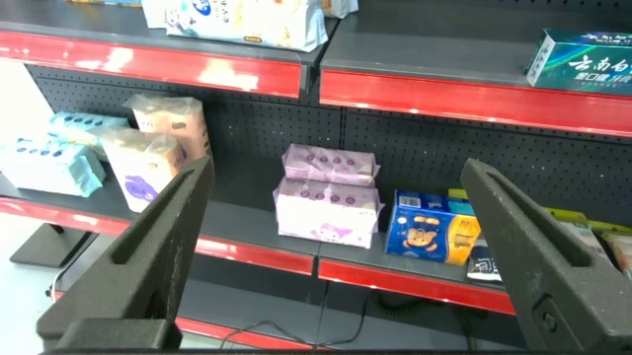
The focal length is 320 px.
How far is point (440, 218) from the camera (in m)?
0.587
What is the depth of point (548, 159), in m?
0.723
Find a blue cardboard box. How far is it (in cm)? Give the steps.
Location: (429, 227)
Edges: (390, 220), (478, 235)
Span in the image = √((478 − 390)² + (235 − 220)²) = 89 px
Physical span ≈ 16.3 cm
Depth = focal length × physical span / span in the image = 320 × 16.3 / 89 = 58.6 cm
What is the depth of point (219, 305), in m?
0.909
